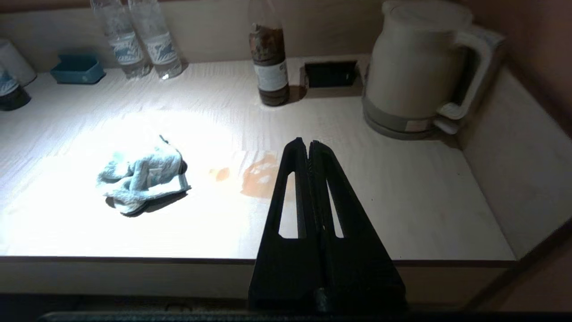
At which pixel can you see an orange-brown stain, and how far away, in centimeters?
[261,176], 48.3 centimeters

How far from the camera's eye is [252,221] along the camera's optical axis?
1.406ft

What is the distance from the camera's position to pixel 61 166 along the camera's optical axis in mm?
534

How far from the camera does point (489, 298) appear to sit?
0.432 m

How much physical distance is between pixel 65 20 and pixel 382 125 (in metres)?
0.766

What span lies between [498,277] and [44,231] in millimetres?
655

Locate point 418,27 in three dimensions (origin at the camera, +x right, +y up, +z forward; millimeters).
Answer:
(181, 182, 392)

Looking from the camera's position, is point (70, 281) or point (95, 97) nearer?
point (70, 281)

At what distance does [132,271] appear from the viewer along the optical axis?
429mm

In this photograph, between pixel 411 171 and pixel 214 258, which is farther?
pixel 411 171

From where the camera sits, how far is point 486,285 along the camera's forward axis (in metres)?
0.406

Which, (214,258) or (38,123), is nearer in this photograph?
(214,258)

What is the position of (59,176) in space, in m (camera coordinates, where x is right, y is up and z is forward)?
(-0.404, -0.027, 0.511)

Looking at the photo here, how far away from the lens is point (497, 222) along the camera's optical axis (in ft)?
1.307

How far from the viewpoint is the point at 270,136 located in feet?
1.797

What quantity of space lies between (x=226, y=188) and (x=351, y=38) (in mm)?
472

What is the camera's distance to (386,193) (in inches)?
17.36

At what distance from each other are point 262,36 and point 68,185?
0.424 m
